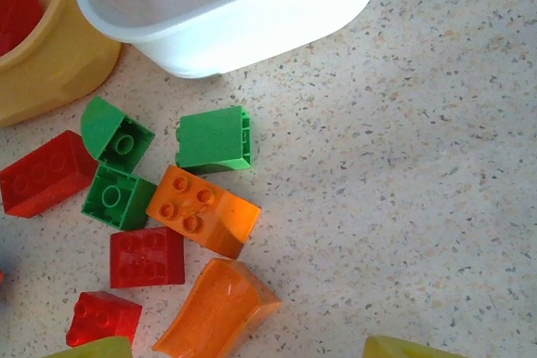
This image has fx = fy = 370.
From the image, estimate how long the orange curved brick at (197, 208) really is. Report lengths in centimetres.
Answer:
About 5.7 centimetres, I think.
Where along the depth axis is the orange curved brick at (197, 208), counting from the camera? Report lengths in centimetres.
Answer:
19.3 centimetres from the camera.
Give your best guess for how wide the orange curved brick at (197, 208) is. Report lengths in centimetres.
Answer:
3.1 centimetres, roughly.
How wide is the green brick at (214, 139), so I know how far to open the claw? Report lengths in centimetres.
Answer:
About 4.1 centimetres, judging by the image.
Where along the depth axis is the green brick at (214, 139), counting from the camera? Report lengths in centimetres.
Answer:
Roughly 20.1 centimetres from the viewpoint.
